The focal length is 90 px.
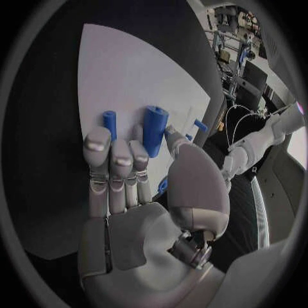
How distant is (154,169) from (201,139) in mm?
404

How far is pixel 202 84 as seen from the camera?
187 millimetres

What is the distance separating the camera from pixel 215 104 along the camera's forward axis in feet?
1.177

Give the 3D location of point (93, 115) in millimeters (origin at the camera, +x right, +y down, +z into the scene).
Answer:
(-65, -34, 80)

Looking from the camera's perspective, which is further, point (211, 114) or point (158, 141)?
point (211, 114)

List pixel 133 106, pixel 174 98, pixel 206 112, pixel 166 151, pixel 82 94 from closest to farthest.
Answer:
1. pixel 82 94
2. pixel 133 106
3. pixel 174 98
4. pixel 166 151
5. pixel 206 112

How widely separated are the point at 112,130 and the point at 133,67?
2.53 inches

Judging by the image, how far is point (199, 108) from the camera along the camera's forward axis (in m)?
0.238

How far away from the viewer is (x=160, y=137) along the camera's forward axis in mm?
128

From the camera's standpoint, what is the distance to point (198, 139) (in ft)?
1.432

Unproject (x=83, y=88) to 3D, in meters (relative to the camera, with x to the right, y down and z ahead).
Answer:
(-0.067, -0.052, 0.058)

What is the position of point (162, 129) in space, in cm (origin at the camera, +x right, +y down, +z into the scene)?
(1.6, -2.7, 12.0)

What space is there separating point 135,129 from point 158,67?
7.9 cm

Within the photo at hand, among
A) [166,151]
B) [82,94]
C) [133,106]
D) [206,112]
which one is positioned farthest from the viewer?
[206,112]

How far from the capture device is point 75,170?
0.093 meters

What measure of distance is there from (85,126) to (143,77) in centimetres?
8.6

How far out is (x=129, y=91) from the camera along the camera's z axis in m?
0.093

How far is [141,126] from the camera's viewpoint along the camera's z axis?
0.402 ft

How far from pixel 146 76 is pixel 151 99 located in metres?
0.029

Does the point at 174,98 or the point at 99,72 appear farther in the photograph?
the point at 174,98

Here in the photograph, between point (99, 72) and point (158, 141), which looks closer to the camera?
point (99, 72)

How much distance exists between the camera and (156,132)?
4.70 inches

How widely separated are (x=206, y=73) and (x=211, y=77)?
4.7 cm
